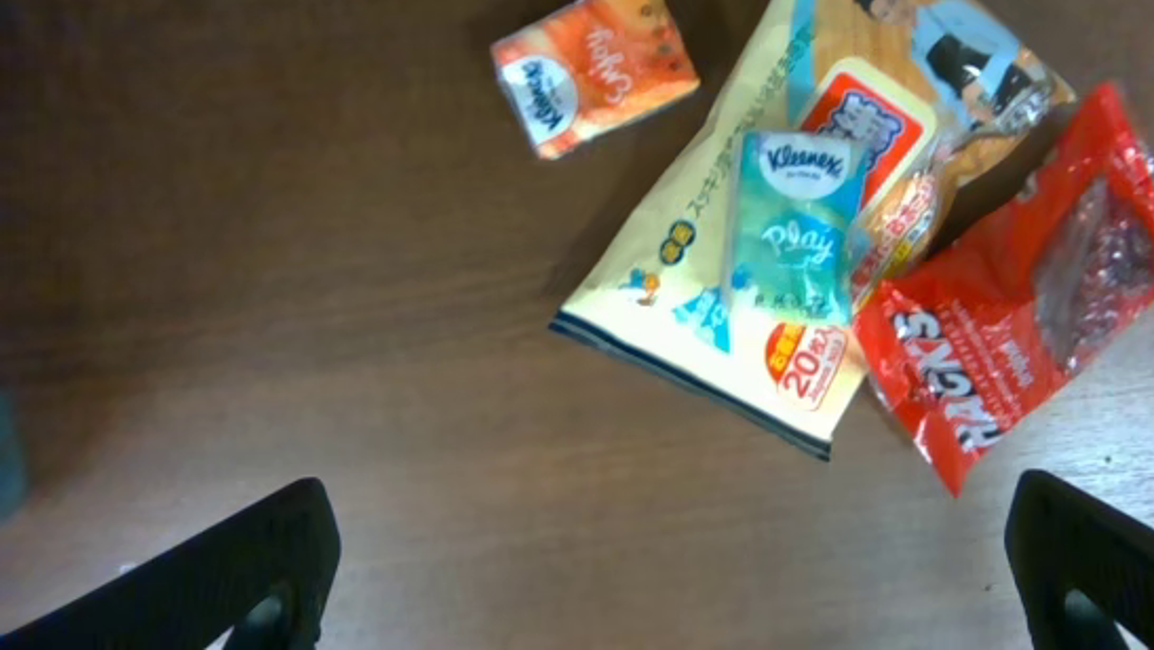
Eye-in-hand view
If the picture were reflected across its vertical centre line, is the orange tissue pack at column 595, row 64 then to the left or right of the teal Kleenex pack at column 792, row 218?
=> right
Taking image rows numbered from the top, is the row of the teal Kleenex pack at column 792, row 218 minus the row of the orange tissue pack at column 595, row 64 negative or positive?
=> positive
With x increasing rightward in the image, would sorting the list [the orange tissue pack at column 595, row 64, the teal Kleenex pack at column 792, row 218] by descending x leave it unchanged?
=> no
